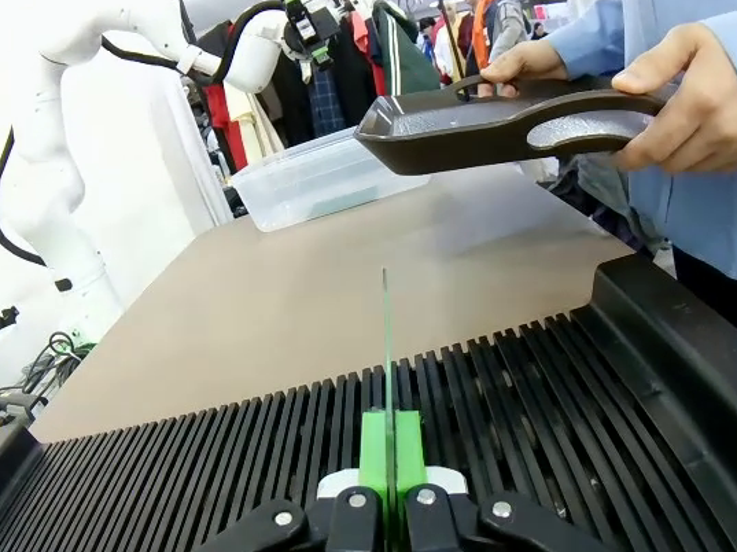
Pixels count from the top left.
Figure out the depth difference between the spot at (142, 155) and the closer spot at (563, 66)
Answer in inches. approx. 50.8 in
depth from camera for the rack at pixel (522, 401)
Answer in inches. approx. 8.6 in
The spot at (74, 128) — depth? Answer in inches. approx. 69.7 in
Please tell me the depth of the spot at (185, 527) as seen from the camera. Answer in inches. approx. 7.9 in
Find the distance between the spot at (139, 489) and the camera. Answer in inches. approx. 9.3 in
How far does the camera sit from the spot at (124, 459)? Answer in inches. approx. 10.6 in
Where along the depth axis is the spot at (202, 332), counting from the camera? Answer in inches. approx. 19.0 in
